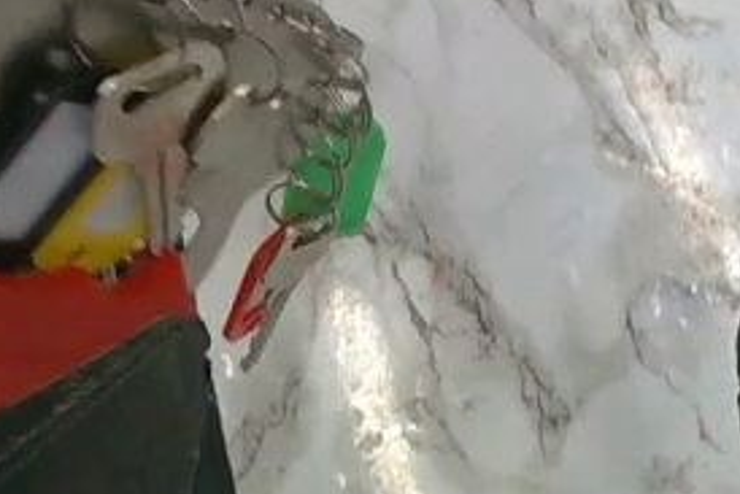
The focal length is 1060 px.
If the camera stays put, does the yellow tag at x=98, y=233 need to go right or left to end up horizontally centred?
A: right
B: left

A

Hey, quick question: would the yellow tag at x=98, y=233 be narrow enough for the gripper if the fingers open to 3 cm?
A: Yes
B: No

A

